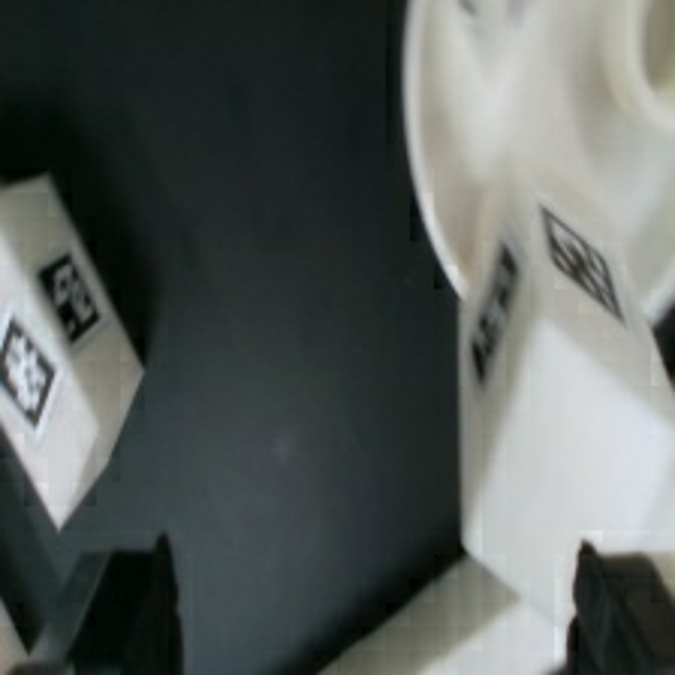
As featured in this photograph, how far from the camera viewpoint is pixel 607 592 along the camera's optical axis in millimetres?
72

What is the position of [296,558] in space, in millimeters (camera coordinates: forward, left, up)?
(224, 21, -60)

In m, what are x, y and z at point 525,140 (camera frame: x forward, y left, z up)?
(0.179, -0.069, 0.040)

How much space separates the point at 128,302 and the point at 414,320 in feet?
0.414

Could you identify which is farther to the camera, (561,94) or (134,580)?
(561,94)

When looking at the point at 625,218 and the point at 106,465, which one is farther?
the point at 106,465

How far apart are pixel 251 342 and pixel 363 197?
0.061 metres

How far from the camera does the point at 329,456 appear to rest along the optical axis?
214 millimetres

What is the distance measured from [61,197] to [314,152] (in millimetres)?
111

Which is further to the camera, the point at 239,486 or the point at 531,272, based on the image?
the point at 239,486

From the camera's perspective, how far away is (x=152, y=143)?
0.199 m

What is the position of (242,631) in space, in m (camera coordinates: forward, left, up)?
(0.235, 0.049, -0.083)

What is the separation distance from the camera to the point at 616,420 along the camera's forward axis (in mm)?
103

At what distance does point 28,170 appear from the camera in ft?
0.677

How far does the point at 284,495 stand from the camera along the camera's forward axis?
220mm

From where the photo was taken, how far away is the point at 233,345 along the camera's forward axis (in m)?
0.210

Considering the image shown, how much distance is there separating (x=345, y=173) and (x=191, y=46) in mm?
67

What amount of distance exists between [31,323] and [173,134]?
0.067 metres

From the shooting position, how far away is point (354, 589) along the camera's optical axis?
22.3 centimetres

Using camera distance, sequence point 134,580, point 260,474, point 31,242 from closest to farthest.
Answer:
point 134,580 < point 31,242 < point 260,474

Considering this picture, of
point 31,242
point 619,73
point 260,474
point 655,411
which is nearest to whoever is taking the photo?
point 655,411

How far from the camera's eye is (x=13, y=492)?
0.236m

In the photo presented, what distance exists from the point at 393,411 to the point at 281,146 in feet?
0.259
